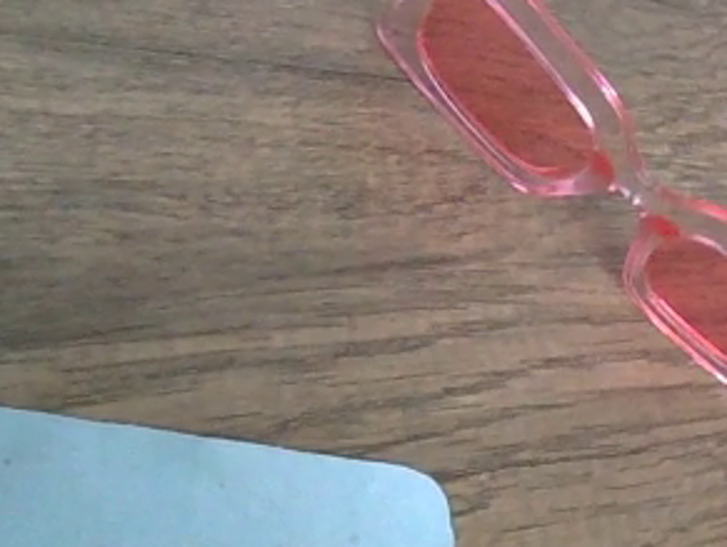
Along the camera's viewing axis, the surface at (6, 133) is 20 centimetres out.
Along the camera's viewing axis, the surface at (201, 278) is 20 centimetres out.
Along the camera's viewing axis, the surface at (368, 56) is 24 centimetres out.
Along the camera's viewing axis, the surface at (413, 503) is 20 centimetres out.
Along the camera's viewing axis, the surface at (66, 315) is 19 centimetres out.
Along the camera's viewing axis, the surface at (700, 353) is 24 centimetres out.
